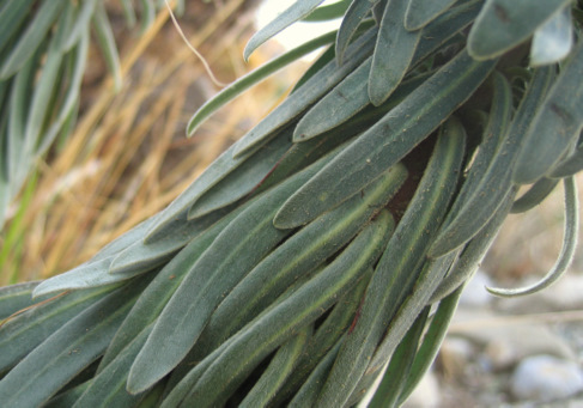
The span of the small stone seen at (456, 355) from edge to edge is 22 mm.
In camera coordinates, the small stone seen at (456, 355) has a depth of 478 mm.
Seen from the camera, the pale rock seen at (508, 339) lies at a depth of 486 mm.
